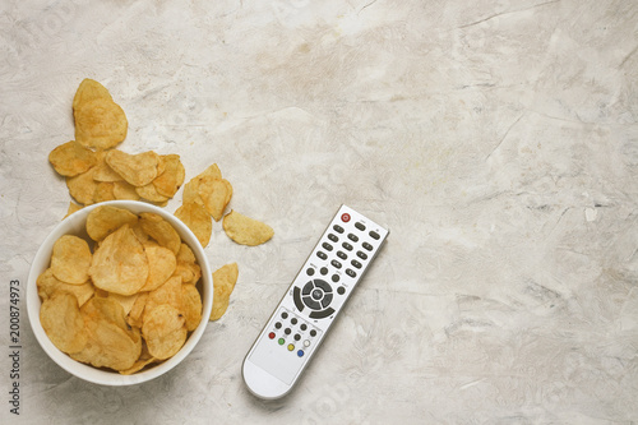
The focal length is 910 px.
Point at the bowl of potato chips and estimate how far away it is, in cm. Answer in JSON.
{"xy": [119, 292], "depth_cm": 81.4}
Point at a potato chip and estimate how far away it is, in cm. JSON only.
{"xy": [120, 263], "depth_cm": 82.1}
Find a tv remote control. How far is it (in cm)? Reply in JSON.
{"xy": [311, 303], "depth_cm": 87.8}
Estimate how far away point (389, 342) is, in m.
0.899
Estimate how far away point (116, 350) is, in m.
0.800
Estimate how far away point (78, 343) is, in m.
0.794
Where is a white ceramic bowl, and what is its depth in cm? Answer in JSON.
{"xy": [79, 231], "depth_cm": 81.9}
